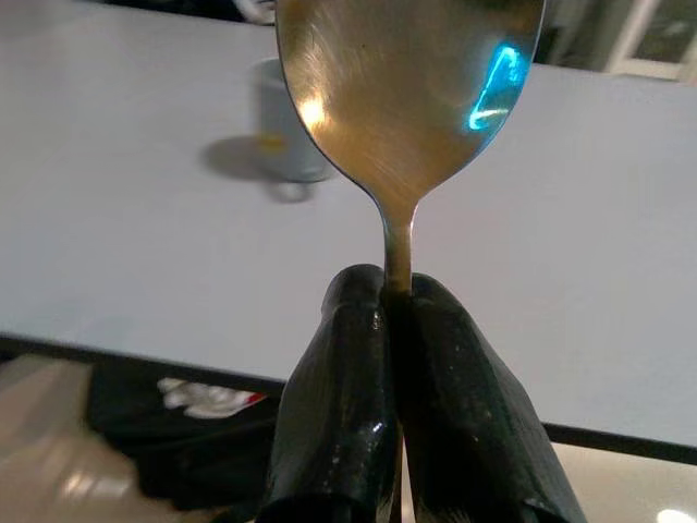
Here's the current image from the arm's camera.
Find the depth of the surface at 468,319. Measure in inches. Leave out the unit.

3.0

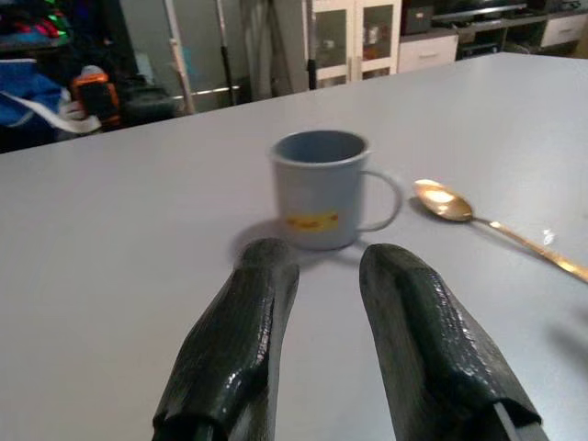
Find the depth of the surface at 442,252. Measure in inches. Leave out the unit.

11.7

